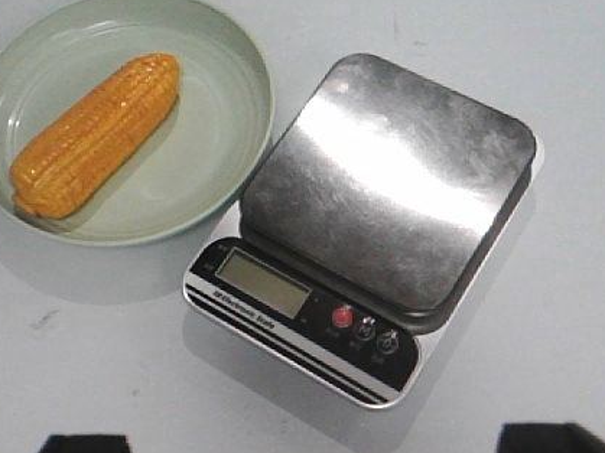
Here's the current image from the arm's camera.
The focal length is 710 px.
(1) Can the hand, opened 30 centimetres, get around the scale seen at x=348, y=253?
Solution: Yes
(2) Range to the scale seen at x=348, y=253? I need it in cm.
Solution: 39.6 centimetres
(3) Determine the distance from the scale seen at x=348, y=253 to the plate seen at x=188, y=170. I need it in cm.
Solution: 13.1 centimetres
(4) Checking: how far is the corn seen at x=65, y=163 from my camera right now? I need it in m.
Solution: 0.423 metres
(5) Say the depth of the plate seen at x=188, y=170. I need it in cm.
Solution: 46.1 centimetres
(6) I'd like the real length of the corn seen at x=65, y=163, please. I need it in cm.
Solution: 13.4 centimetres
